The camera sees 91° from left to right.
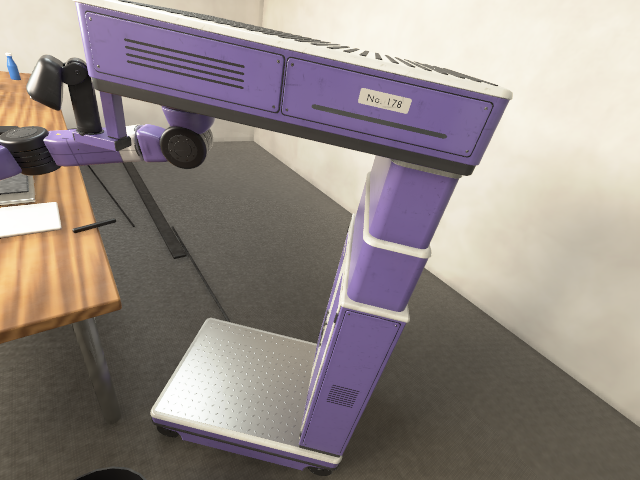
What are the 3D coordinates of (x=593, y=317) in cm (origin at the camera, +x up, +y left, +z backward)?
(-45.3, -160.0, -185.6)

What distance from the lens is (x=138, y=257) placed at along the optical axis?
2.172 m

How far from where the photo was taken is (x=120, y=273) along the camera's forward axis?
2.019 metres

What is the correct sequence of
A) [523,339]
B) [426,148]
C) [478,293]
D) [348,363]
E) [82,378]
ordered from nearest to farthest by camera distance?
[426,148] → [348,363] → [82,378] → [523,339] → [478,293]

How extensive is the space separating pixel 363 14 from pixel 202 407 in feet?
10.100

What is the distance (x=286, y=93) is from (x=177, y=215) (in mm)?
2428

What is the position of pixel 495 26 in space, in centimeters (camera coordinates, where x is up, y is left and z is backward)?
(131.3, -108.0, -195.2)

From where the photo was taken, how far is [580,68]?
1.682 m

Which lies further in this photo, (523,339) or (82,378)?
(523,339)

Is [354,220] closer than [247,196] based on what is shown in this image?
Yes

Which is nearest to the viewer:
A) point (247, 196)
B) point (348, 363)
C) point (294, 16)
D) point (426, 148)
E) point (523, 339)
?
point (426, 148)

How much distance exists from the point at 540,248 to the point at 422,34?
1.719 m

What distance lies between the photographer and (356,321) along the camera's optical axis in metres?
0.805

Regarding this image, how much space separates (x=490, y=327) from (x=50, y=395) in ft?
8.294

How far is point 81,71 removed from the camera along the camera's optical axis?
24.07 inches

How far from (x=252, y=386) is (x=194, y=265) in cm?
109.9

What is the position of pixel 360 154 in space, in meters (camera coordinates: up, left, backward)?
(0.824, -0.390, -3.057)

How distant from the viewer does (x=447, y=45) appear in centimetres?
220.3

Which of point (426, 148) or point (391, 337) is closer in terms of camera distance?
point (426, 148)

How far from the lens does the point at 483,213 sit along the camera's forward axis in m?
2.240

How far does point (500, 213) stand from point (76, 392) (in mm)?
2557

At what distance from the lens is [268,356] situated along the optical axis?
1.501 m

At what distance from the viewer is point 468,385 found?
5.926 ft
